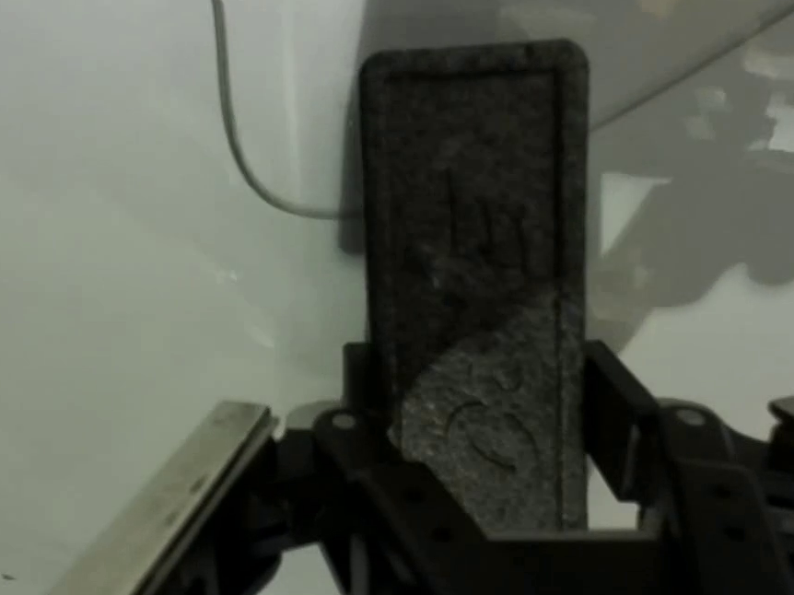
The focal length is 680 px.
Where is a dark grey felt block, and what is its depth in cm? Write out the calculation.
Position in the image: (474, 110)
Edges: (369, 294), (584, 284)
Size in the image = sqrt((584 - 369)**2 + (294 - 284)**2) = 215 px
Real size ~ 4.9 cm
Distance from the camera = focal length * real size / size in the image = 680 * 4.9 / 215 = 15.5 cm
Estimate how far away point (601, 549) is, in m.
0.095
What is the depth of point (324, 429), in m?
0.120
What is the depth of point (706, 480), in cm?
10.0
